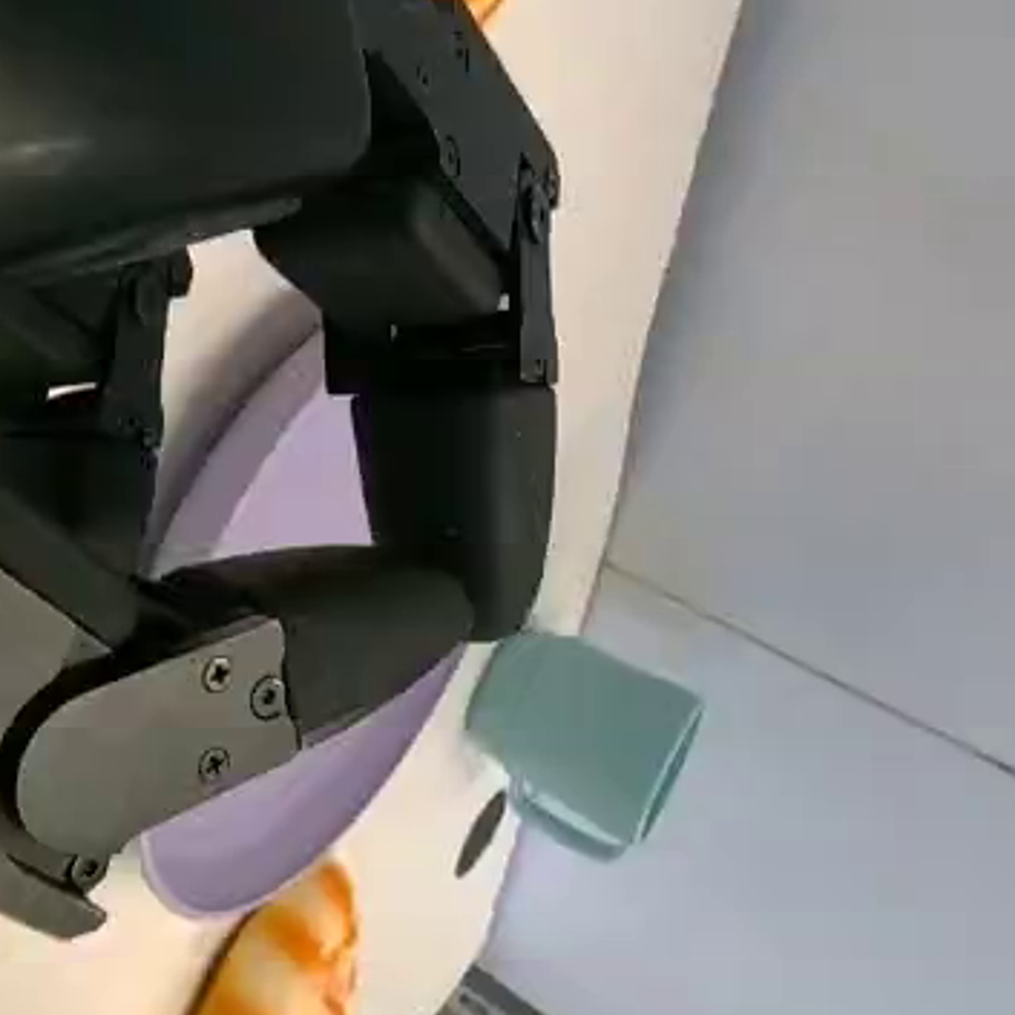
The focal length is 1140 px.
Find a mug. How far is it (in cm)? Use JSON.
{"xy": [590, 737], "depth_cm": 47.9}
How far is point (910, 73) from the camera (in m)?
0.45
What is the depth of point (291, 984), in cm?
36.5
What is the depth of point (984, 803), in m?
0.51
